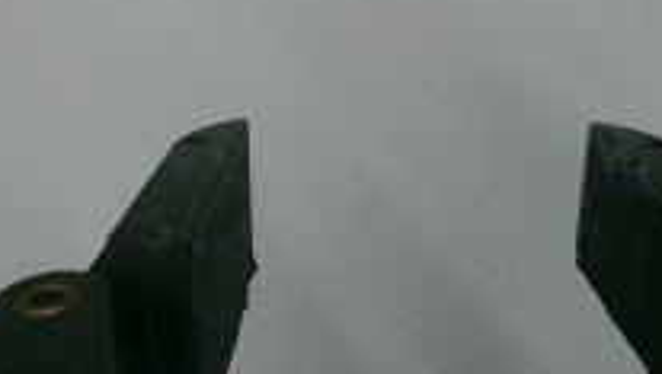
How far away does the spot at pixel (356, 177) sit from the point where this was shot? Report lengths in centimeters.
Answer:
Roughly 19.3 cm
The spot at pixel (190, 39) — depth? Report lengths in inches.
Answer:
Roughly 8.2 in
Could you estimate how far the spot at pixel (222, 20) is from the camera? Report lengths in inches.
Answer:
Roughly 8.2 in
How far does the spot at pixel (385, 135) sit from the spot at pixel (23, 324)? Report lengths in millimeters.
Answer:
Roughly 140 mm
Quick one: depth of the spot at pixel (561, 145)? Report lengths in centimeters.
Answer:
Roughly 19.4 cm
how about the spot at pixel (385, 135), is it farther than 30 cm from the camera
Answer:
No
